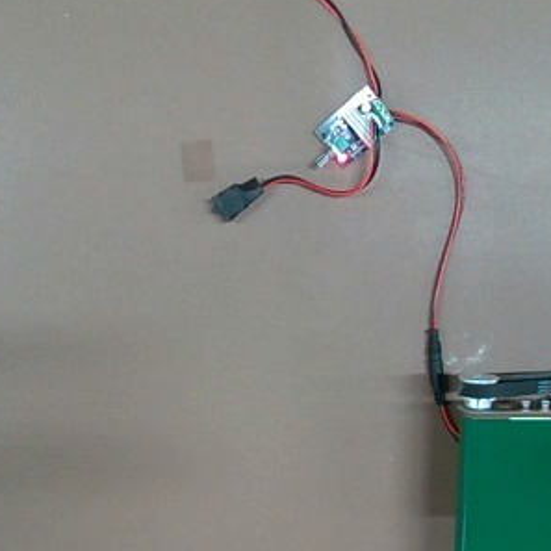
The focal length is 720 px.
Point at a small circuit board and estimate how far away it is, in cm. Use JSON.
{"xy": [362, 121], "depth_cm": 52.3}
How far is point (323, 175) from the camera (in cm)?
53.5
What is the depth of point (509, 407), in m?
0.50
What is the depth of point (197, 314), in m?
0.56
